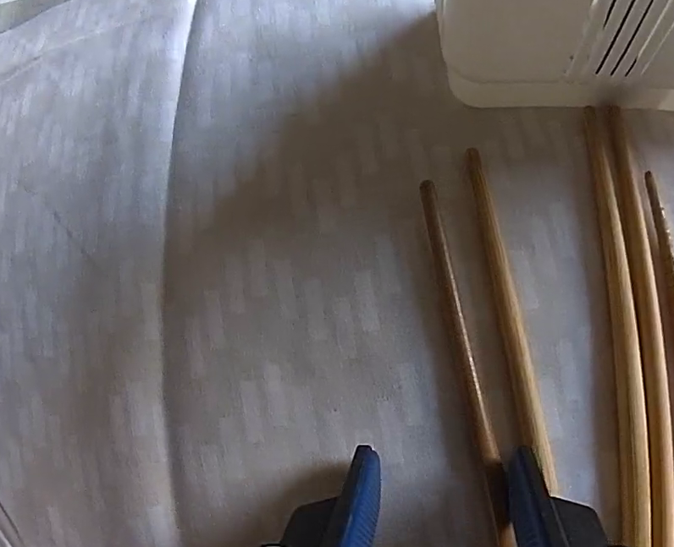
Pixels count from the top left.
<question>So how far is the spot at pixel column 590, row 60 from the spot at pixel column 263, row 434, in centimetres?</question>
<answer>13.0 cm</answer>
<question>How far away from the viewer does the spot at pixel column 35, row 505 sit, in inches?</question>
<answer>The depth is 5.4 in.</answer>
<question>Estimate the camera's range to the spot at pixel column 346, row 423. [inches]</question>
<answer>It's 5.1 in away.</answer>
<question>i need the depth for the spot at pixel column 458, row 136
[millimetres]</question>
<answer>145 mm from the camera.</answer>
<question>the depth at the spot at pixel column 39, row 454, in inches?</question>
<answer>I'd say 5.5 in.</answer>
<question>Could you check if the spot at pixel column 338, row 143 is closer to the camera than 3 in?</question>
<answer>No</answer>
